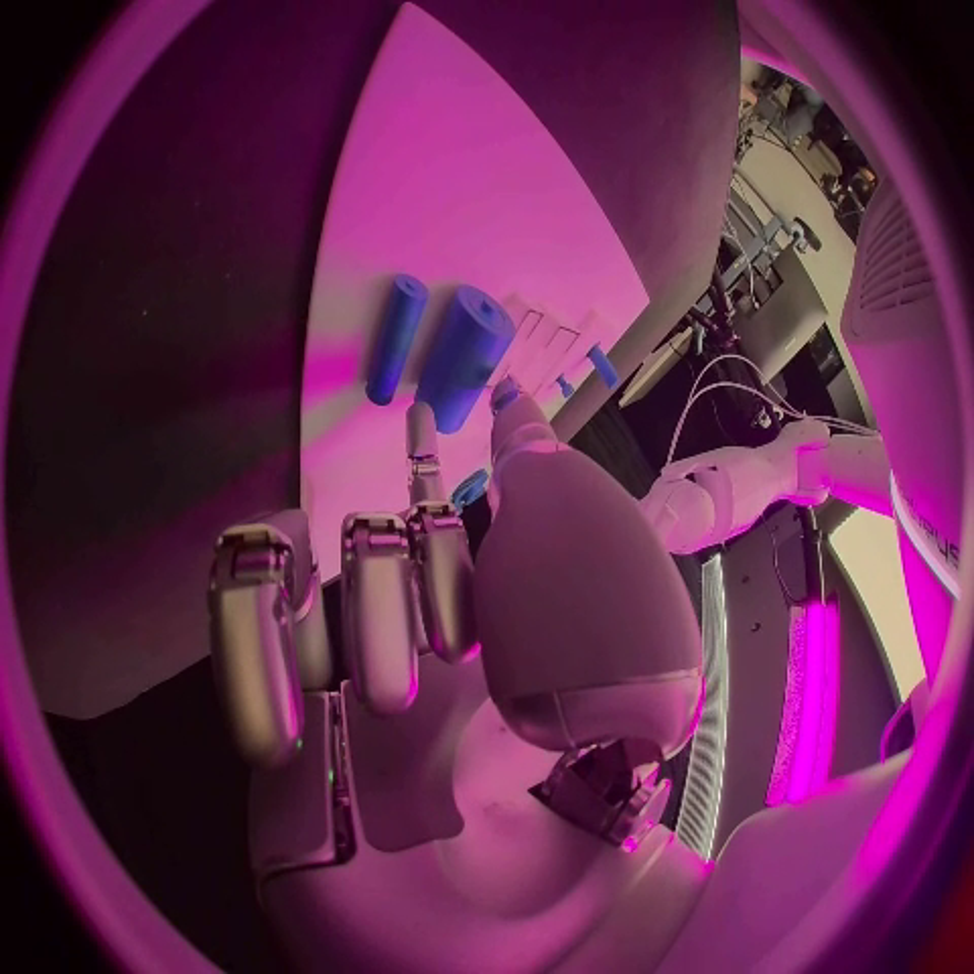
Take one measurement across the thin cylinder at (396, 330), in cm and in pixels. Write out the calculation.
True span ≈ 4.8 cm
Edge pixels: (373, 401), (414, 278)
Span in the image = sqrt((414 - 373)^2 + (401 - 278)^2) = 130 px
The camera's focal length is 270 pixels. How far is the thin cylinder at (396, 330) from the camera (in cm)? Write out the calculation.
Distance = focal length * true span / span in the image = 270 * 4.8 / 130 = 10.0 cm
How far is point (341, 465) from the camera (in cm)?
16.3
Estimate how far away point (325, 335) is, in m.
0.09
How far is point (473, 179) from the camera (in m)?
0.08
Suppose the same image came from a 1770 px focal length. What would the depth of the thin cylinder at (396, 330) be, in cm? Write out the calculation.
Distance = focal length * true span / span in the image = 1770 * 4.8 / 130 = 65.4 cm
